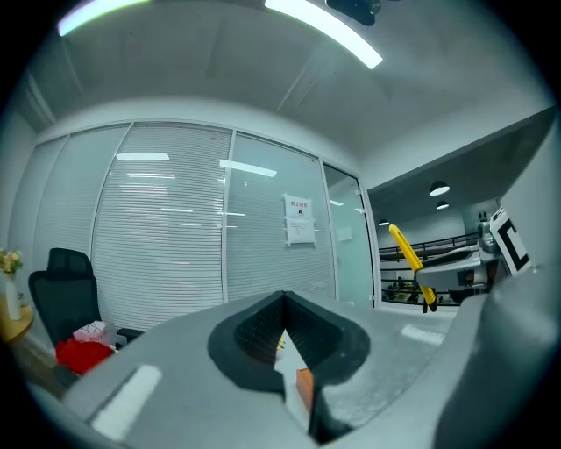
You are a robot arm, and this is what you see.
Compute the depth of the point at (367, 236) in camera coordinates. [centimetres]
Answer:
177.2 centimetres
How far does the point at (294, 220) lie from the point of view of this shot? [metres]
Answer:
1.172 metres
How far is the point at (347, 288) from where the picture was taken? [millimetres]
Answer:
1386 millimetres
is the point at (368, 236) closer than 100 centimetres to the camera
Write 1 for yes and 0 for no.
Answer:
0
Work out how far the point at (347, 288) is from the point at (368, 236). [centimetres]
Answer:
86.7 centimetres
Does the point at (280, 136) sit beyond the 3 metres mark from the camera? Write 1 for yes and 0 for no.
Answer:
0
